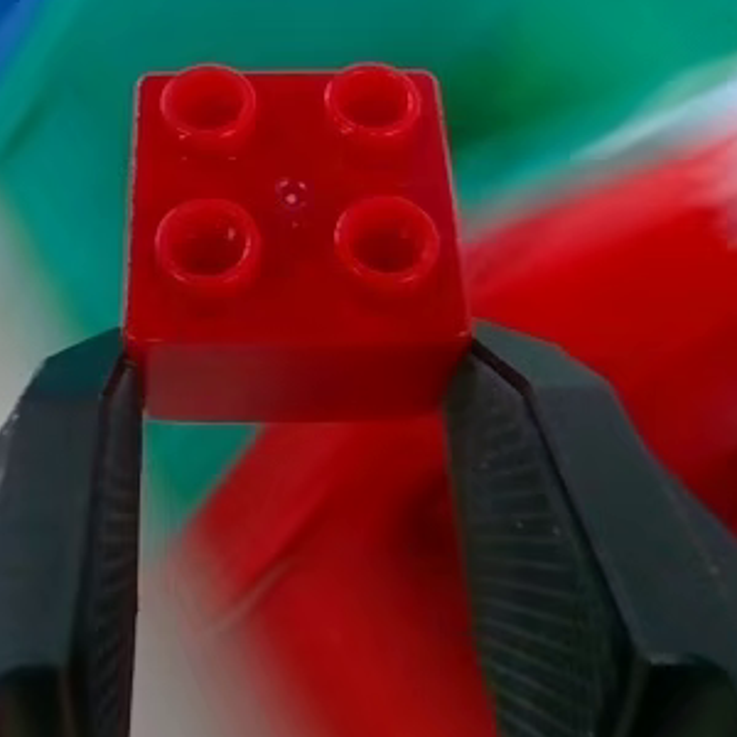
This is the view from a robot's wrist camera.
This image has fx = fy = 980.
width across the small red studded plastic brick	3 cm.
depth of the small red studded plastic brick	9 cm.
